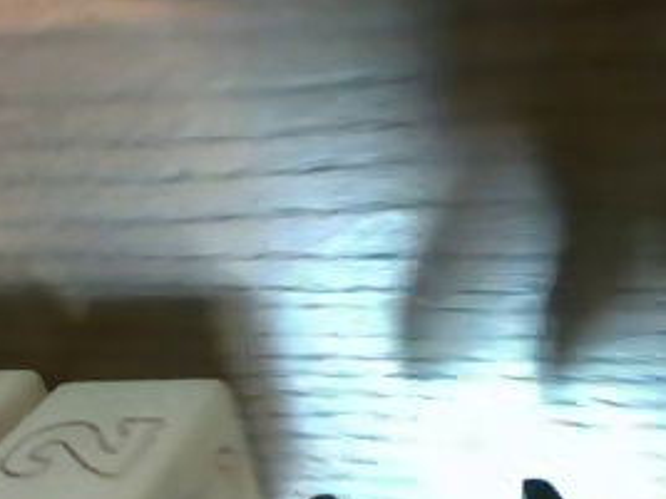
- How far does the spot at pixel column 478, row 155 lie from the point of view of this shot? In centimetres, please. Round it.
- 10 centimetres.
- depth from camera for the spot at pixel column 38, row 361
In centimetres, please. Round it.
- 13 centimetres.
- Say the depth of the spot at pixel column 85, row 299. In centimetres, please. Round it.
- 12 centimetres.
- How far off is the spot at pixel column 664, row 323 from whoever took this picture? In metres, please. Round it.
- 0.10 metres.
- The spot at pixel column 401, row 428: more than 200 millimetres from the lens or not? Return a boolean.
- False
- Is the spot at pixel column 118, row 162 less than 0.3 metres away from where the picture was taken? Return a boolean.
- True
